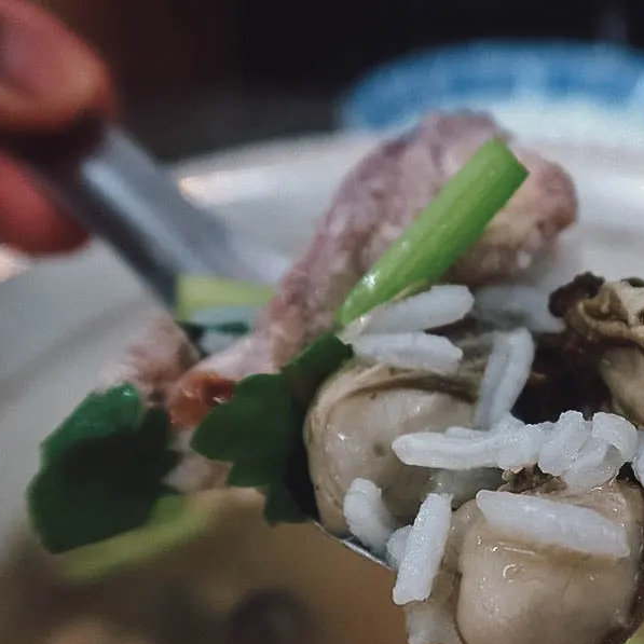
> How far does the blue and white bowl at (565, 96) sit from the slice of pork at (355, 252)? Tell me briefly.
21.0 centimeters
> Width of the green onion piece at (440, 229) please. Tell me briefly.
Just about 0.6 centimeters.
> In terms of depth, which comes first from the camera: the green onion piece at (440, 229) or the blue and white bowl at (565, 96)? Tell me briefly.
The green onion piece is the nearer one.
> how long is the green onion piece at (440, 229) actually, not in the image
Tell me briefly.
I make the green onion piece at (440, 229) about 2.7 centimeters.
